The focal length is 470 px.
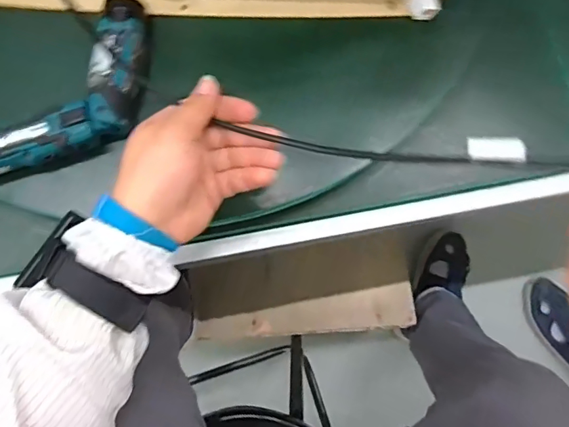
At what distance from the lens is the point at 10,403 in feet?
0.895

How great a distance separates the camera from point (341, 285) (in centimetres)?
84.4

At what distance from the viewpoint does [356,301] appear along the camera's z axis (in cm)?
84.0

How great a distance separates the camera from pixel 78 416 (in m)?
0.300

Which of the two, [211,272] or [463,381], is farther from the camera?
[211,272]

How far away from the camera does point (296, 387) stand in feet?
2.540

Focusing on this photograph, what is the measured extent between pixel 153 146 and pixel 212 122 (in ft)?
0.194

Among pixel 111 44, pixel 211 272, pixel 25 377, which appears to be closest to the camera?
pixel 25 377

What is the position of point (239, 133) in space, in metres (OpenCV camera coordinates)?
(-0.036, -0.063, 0.362)

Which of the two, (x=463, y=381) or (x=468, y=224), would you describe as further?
(x=468, y=224)

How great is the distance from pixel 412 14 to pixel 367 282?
50.0 cm

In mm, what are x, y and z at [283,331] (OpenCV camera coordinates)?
(-9, 195, 833)

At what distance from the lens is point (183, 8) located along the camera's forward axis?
447 millimetres

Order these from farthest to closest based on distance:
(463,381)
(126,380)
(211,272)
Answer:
1. (211,272)
2. (463,381)
3. (126,380)

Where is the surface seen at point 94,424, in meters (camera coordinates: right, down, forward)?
(-0.124, 0.135, 0.309)

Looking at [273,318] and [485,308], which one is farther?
[485,308]

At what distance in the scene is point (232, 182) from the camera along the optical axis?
362mm

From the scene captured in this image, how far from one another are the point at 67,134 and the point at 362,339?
0.835m

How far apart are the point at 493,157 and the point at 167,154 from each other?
19.7 cm

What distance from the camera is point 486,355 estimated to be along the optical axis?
0.680 metres

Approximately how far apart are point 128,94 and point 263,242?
197 mm

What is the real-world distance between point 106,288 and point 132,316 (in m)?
0.025

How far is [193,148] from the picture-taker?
1.072 feet
